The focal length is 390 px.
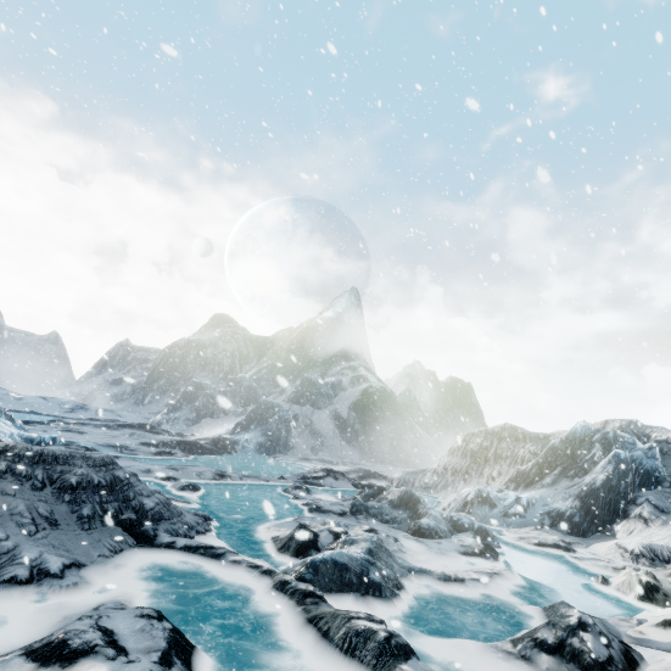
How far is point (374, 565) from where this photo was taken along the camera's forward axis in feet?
24.1

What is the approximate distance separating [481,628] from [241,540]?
18.4 feet

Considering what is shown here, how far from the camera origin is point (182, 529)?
8.41 meters

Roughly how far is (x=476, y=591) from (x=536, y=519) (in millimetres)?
10400

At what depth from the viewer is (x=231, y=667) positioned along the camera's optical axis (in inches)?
183

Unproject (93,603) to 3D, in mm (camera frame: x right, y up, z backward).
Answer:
(-3195, -3569, -5208)

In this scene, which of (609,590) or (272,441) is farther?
(272,441)

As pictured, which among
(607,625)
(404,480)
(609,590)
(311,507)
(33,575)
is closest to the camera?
(33,575)

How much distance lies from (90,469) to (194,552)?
9.74ft

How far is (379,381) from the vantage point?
199ft

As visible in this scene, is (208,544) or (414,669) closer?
(414,669)

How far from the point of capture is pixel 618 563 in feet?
39.7

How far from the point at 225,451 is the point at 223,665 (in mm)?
30883

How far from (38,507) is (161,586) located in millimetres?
2789

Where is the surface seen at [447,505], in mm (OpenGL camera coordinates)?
(5200, -8008, -17969)

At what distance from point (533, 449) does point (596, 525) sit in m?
8.83

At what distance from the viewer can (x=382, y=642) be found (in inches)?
184

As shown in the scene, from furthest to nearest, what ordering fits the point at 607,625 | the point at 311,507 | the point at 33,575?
the point at 311,507 → the point at 607,625 → the point at 33,575

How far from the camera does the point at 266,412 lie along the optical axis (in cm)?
4507

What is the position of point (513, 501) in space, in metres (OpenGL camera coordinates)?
(7.79, -7.35, -16.92)

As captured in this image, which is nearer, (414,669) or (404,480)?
(414,669)

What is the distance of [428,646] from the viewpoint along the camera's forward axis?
5496 millimetres

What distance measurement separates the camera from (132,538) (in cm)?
751
